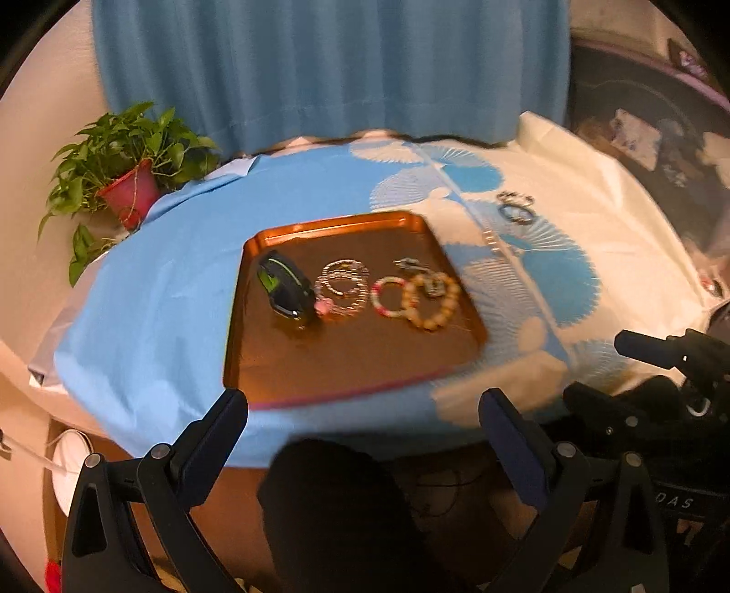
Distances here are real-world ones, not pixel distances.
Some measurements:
The vector from pixel [126, 353] to pixel [234, 364] has a length of 0.17 m.
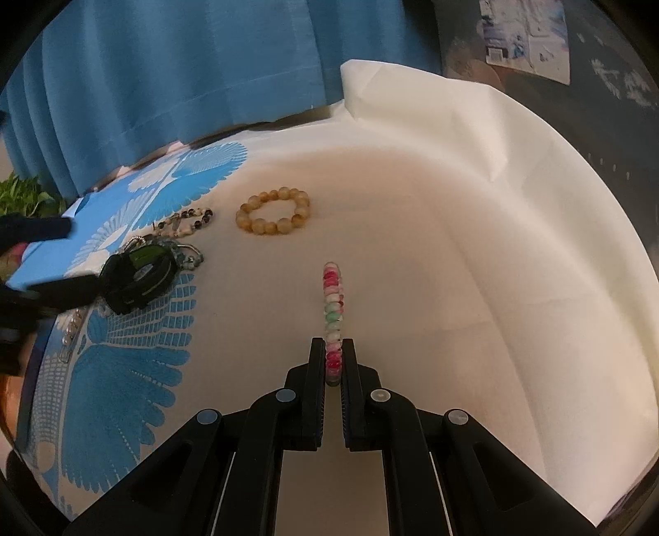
The vector from pixel [164, 91] to pixel [275, 243] has a length of 0.52 m.
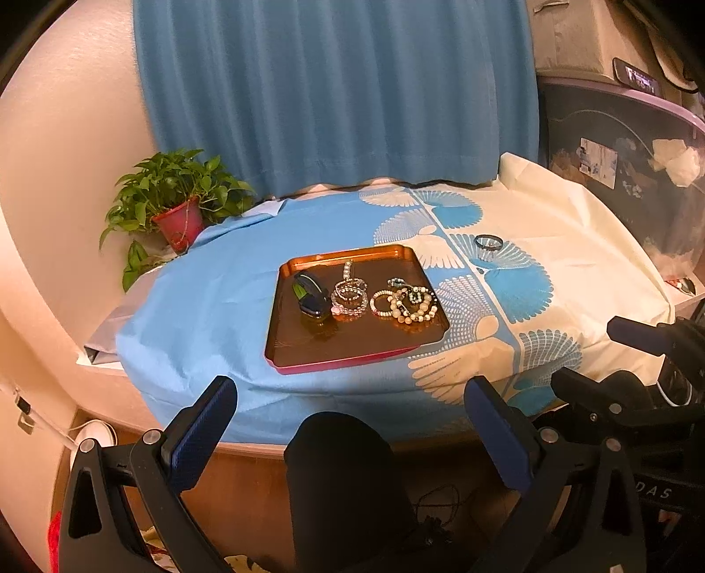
The vector from pixel [447, 385] to pixel [298, 324] has a length of 0.23 m.
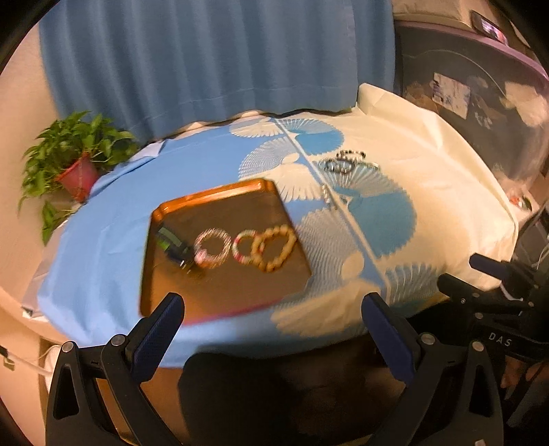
The vector from pixel [358, 232] to pixel [218, 207] has a length of 0.24 m.
